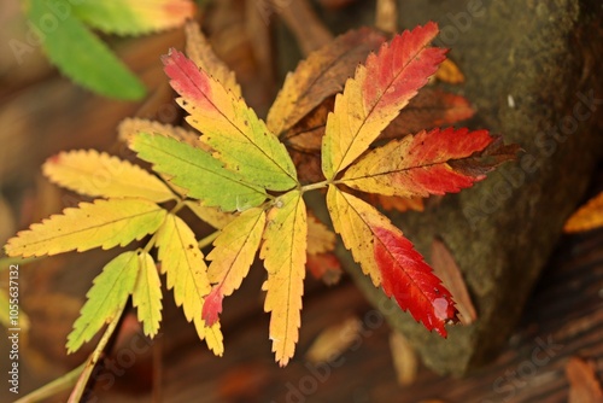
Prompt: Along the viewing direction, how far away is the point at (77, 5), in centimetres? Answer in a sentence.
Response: The depth is 33 cm.

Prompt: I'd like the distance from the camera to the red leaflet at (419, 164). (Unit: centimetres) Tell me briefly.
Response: Somewhere near 25 cm.

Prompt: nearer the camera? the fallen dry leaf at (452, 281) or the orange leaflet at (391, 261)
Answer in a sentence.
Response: The orange leaflet is closer to the camera.

